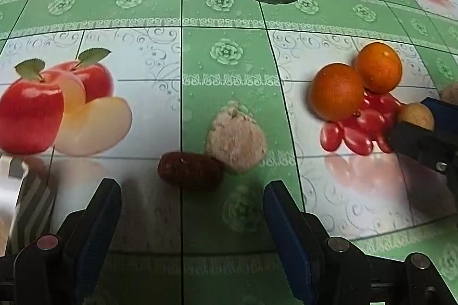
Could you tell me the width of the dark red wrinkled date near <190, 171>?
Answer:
Approximately 1.6 cm
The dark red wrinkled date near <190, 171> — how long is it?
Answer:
Approximately 2.9 cm
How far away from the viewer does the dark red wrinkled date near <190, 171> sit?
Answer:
Approximately 12.6 cm
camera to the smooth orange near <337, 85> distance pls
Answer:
Approximately 13.6 cm
